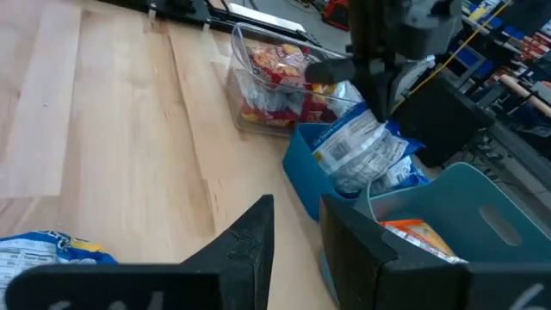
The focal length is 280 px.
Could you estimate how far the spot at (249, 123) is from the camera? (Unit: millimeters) Estimated at 423 millimeters.
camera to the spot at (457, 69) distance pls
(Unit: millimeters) Maybe 2864 millimeters.
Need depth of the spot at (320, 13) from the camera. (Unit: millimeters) Its depth is about 4067 millimeters.
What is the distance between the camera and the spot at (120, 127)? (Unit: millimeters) 335 millimeters.
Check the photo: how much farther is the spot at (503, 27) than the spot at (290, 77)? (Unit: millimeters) by 1849 millimeters
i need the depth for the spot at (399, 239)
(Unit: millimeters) The camera is 69 millimeters from the spot at (399, 239).
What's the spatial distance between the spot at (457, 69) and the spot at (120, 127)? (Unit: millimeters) Approximately 3391 millimeters.
